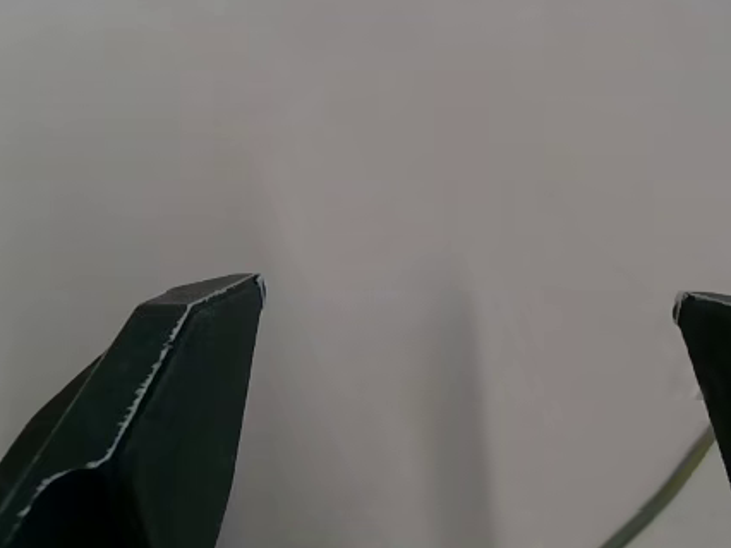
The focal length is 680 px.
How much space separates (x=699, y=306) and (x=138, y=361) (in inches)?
2.86

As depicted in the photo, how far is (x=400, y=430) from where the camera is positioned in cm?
15.9

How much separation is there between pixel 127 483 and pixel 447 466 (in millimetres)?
116

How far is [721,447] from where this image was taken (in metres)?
0.09

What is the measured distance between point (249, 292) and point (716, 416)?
0.219ft

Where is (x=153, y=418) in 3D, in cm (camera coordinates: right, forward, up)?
(-1.9, 6.4, -1.3)

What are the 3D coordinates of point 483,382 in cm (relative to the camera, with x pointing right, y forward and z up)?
(3.1, 17.6, -2.8)

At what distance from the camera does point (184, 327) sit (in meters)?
0.07

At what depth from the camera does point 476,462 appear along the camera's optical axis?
0.556 feet

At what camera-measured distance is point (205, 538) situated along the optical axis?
0.246 ft

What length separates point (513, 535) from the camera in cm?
17.0

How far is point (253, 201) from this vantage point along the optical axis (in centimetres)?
15.2

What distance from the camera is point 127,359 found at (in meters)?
0.07

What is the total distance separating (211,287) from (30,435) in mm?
34

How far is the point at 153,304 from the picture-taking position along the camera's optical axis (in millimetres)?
77

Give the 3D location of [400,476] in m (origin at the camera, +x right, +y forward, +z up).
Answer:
(0.008, 0.157, -0.046)
